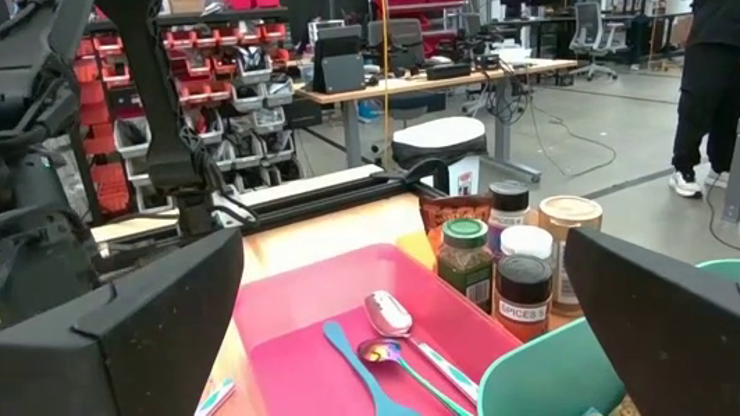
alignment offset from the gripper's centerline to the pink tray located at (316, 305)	2.3 inches left, 9.9 inches down
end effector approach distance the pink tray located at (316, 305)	12.1 inches
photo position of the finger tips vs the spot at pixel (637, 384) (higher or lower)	higher
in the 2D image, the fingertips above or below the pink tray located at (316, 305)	above
